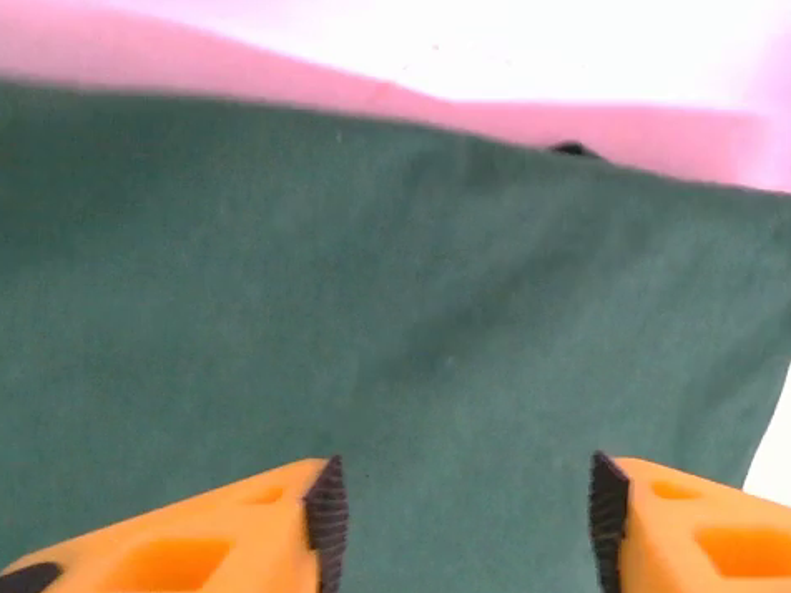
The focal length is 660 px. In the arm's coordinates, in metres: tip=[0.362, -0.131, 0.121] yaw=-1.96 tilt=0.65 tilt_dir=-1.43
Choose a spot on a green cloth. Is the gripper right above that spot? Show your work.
Green cloth: pixel (191, 294)
Going straight down, the gripper lands at: (271, 344)
Gap right in the picture ~ -0.018 m
Gap up in the picture ~ 0.015 m
Picture right, in the arm's axes = (cos(yaw), sin(yaw)) = (cos(-1.96), sin(-1.96)) = (-0.379, -0.925)
Picture up, in the arm's axes = (-sin(yaw), cos(yaw)) = (0.925, -0.379)
Move = gap right * picture right + gap up * picture up = -0.018 * (-0.379, -0.925) + 0.015 * (0.925, -0.379) = (0.021, 0.011) m
Target = tip + move = (0.362, -0.131) + (0.021, 0.011) = (0.383, -0.120) m
Distance to move = sqrt(0.021**2 + 0.011**2) = 0.024 m
Lined up (within 0.02 m)? 0.024 >= 0.02, so no
